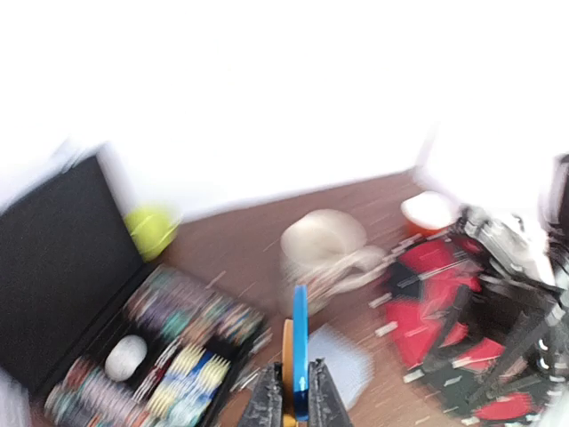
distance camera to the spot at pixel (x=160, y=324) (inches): 14.4
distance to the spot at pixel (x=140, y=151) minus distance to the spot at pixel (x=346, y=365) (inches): 4.0
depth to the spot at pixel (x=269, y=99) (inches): 21.9
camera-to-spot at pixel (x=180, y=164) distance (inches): 21.1
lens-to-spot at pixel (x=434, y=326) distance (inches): 18.6
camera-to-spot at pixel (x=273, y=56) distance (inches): 19.7
